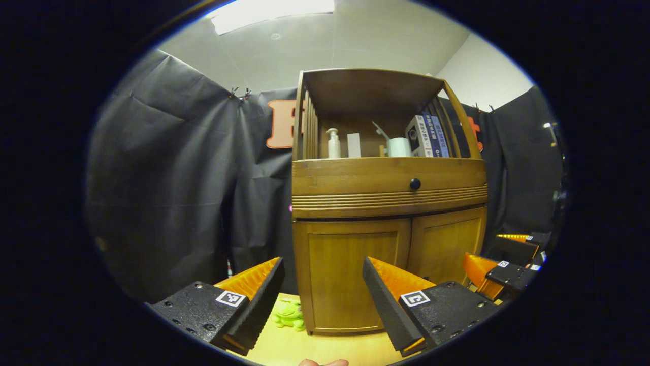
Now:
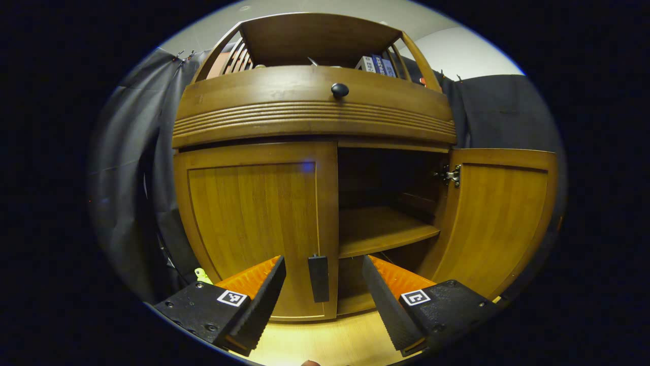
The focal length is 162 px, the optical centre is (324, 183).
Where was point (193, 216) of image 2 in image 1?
[305, 264]
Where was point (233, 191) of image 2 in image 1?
[344, 249]
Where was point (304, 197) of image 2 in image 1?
[389, 252]
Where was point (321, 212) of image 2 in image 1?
[397, 260]
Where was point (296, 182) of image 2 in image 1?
[386, 243]
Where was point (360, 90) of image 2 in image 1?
[426, 178]
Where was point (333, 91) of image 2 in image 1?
[411, 185]
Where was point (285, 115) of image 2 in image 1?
[381, 203]
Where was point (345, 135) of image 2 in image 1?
[416, 213]
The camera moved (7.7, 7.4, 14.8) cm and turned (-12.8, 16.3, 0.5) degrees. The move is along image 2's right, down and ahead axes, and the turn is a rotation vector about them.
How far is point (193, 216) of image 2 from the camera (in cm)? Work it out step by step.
In image 1: (305, 264)
Lens distortion: too large to triangulate
Estimated depth: about 20.0 cm
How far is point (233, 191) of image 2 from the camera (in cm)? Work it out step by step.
In image 1: (344, 249)
Lens distortion: too large to triangulate
Estimated depth: about 20.9 cm
